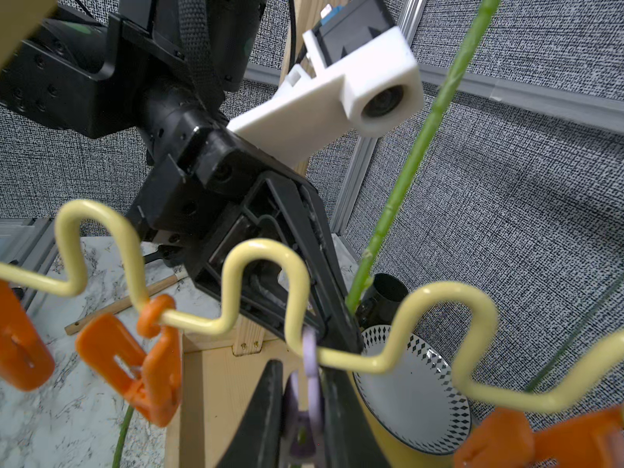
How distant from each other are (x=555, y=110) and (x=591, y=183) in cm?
10.8

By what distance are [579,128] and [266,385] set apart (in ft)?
1.76

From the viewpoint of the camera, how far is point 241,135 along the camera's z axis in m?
0.11

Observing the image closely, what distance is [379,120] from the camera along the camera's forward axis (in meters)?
0.11

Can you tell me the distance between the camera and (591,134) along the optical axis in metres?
0.38

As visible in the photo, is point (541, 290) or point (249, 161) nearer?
point (249, 161)

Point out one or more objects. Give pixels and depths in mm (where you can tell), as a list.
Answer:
- patterned plate [414,385]: 496 mm
- lilac clip [311,385]

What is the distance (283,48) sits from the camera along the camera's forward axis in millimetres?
579

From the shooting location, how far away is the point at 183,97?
149mm

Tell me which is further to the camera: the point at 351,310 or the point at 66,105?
the point at 66,105

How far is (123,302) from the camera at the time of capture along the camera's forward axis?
0.47m

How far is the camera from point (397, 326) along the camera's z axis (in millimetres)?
87

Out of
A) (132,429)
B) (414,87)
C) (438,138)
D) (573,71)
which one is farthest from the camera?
(438,138)

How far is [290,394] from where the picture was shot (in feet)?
0.27

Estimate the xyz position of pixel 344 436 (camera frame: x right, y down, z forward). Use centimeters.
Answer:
(0.8, 4.6, 6.5)

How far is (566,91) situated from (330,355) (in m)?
0.50

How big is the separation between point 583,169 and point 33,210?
1052 mm

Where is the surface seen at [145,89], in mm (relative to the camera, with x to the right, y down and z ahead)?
(-104, -84, 157)
